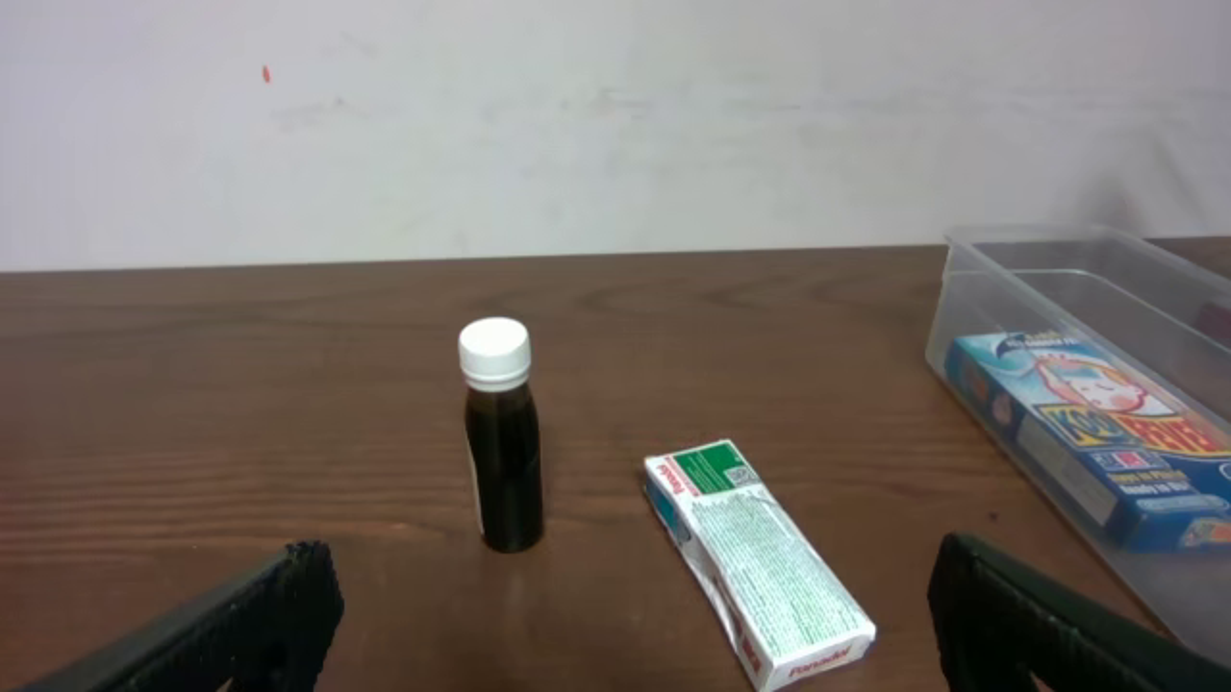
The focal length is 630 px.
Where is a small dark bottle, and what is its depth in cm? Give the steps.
Position in the image: (504, 452)
Opposite edges: (469, 438), (538, 432)
Size in pixels = sqrt((538 - 469)^2 + (438 - 432)^2) = 69 px
Actual size ≈ 3.0 cm
Distance = focal length * actual size / size in pixels = 630 * 3.0 / 69 = 27.4 cm
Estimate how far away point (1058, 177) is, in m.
0.628
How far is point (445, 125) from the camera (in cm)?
54.1
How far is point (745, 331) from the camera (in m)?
0.494
